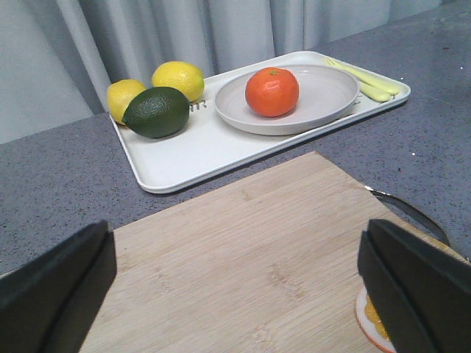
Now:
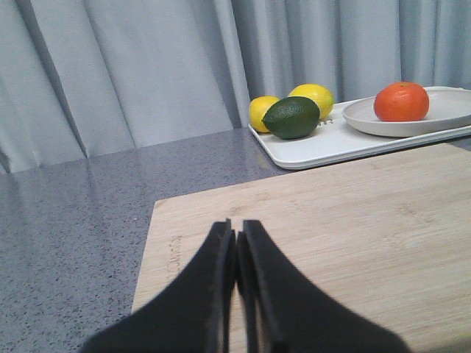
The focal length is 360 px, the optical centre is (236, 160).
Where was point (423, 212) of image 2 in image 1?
[293, 279]
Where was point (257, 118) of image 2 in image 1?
[117, 112]
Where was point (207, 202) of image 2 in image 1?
hidden
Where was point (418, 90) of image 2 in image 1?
[287, 78]
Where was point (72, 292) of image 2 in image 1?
out of view
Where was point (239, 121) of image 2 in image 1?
[99, 103]
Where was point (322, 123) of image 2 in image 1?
[195, 106]
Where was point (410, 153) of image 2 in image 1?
[281, 169]
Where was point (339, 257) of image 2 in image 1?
out of view
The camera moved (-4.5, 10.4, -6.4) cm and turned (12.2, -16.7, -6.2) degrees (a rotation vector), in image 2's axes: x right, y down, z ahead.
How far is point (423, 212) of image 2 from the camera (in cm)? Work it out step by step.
In image 1: (293, 279)
Lens distortion: small
Without the rotation = (293, 279) rotated by (-12.2, 16.7, 6.2) degrees = (401, 403)
Shift in y = 403 - 212 = 191 px
Pixels from centre = 403 - 160 = 243 px
Depth = (focal length * move down - pixels from centre * move ahead) / shift = (360 * 10.4 - 243 * (-6.4)) / 191 = (3744 - (-1555.2)) / 191 = 5299.2 / 191 = 27.7 cm
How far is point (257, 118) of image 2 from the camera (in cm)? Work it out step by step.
In image 1: (117, 112)
Lens distortion: small
Without the rotation = (117, 112) rotated by (-12.2, 16.7, 6.2) degrees = (228, 184)
Shift in y = 184 - 118 = 66 px
Pixels from centre = 184 - 160 = 24 px
Depth = (focal length * move down - pixels from centre * move ahead) / shift = (360 * 10.4 - 24 * (-6.4)) / 66 = (3744 - (-153.6)) / 66 = 3897.6 / 66 = 59.1 cm
